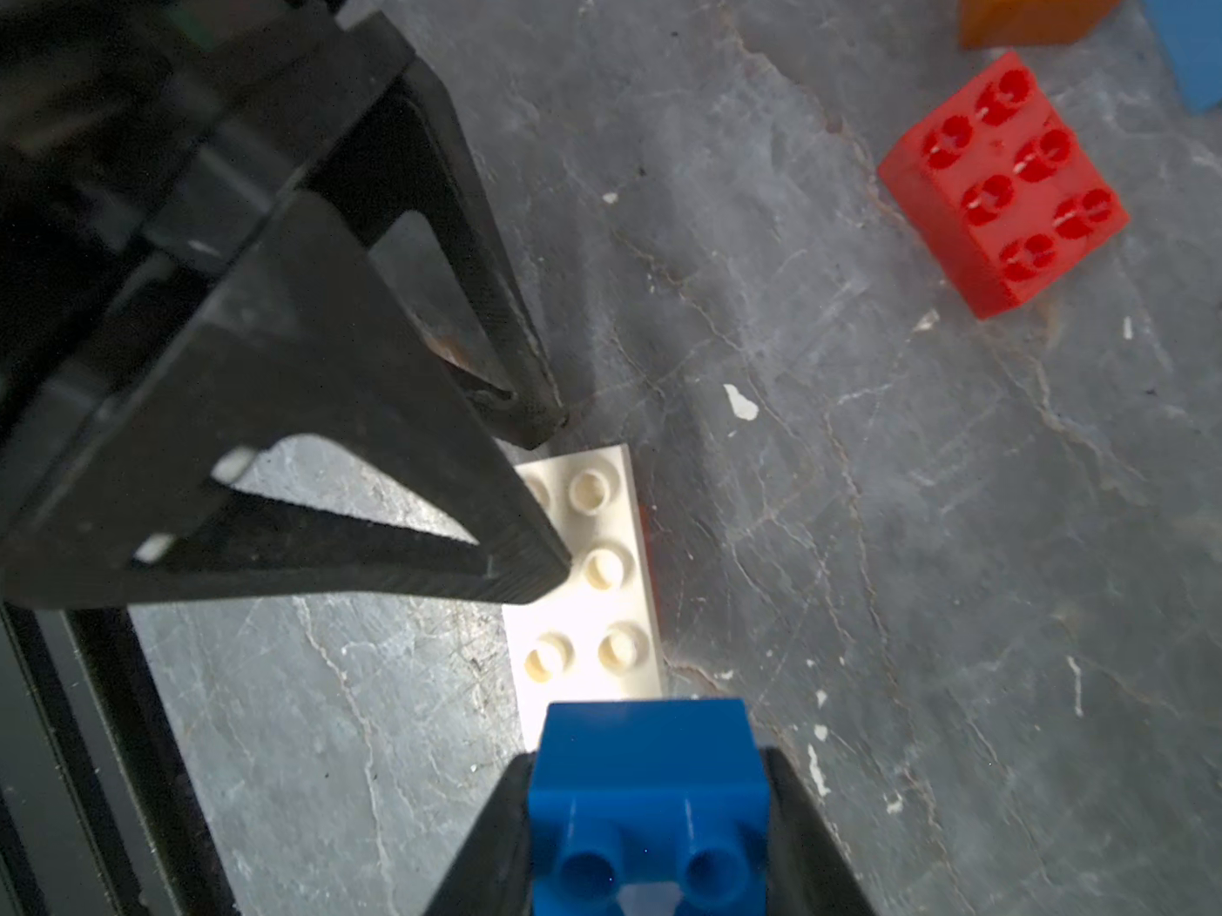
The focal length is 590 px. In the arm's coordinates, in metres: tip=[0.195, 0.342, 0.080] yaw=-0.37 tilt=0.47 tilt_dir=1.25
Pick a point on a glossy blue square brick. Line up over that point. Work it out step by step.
Glossy blue square brick: at (645, 794)
Going straight down, the gripper lands at: (648, 782)
Error right in the image ≈ 0.000 m
Error up in the image ≈ 0.008 m (measured parallel to the ground, though from here the point appears below the landing spot)
Image right, in the arm's axes = (cos(yaw), sin(yaw)) = (cos(-0.37), sin(-0.37)) = (0.932, -0.362)
Image up, in the arm's axes = (-sin(yaw), cos(yaw)) = (0.362, 0.932)
Move = error right · image right + error up · image up = 0.000 · (0.932, -0.362) + 0.008 · (0.362, 0.932) = (0.003, 0.007) m
Target = tip + move = (0.195, 0.342) + (0.003, 0.007) = (0.198, 0.349) m
Distance to move = √(0.003² + 0.007²) = 0.008 m
Lined up before the move (within 0.02 m)? 0.008 < 0.02, so yes
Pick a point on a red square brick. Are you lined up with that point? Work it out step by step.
Red square brick: at (1001, 185)
Going straight down, the gripper lands at: (648, 782)
Error right in the image ≈ 0.082 m
Error up in the image ≈ 0.110 m
Image right, in the arm's axes = (cos(yaw), sin(yaw)) = (cos(-0.37), sin(-0.37)) = (0.932, -0.362)
Image up, in the arm's axes = (-sin(yaw), cos(yaw)) = (0.362, 0.932)
Move = error right · image right + error up · image up = 0.082 · (0.932, -0.362) + 0.110 · (0.362, 0.932) = (0.116, 0.073) m
Target = tip + move = (0.195, 0.342) + (0.116, 0.073) = (0.311, 0.415) m
Distance to move = √(0.116² + 0.073²) = 0.137 m
Lined up (within 0.02 m)? 0.137 ≥ 0.02, so no
